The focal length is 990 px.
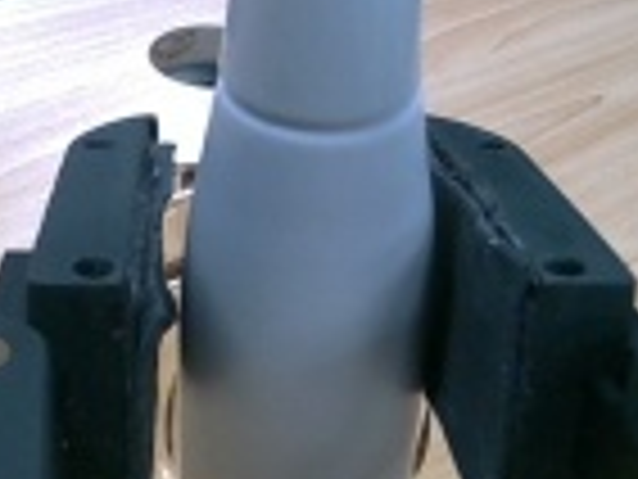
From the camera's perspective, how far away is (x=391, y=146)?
0.290ft

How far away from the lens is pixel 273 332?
0.092 m

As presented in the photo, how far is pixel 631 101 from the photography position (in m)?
0.387

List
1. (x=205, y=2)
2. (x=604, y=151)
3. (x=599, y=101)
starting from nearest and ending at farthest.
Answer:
(x=604, y=151) → (x=599, y=101) → (x=205, y=2)

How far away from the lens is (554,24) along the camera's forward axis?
43.3 cm

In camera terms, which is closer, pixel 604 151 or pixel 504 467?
pixel 504 467

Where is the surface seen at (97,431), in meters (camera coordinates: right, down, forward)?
(-0.018, 0.015, 0.077)

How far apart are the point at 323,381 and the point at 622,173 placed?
276mm

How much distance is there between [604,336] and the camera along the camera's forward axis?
3.13 inches

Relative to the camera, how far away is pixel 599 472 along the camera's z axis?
0.080 metres

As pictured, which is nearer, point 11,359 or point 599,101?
point 11,359

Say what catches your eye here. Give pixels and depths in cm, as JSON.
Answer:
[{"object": "shaft", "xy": [319, 164], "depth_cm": 8.7}]

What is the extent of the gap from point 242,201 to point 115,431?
2.4 centimetres

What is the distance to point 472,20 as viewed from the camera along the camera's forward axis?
427mm

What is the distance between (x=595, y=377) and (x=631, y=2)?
16.26 inches

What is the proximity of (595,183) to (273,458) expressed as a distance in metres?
0.266

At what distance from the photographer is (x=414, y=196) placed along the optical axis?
9.2cm

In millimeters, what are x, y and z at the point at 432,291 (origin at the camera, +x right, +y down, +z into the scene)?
(10, 5, 97)
